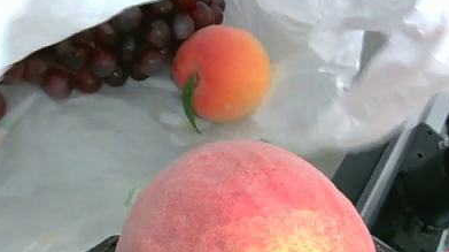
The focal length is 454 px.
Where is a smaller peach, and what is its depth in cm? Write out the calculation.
Pixel: (221, 71)
Endpoints: (206, 28), (238, 118)
Span in the image = √((238 − 206)² + (118 − 28)²) = 96 px
True span ≈ 7.1 cm
Depth = focal length × true span ÷ span in the image = 454 × 7.1 ÷ 96 = 33.6 cm
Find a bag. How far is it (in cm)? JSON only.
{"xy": [27, 177], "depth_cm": 30.3}
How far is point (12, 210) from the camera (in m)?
0.296
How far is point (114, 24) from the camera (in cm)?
30.7
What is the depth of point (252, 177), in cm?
11.1
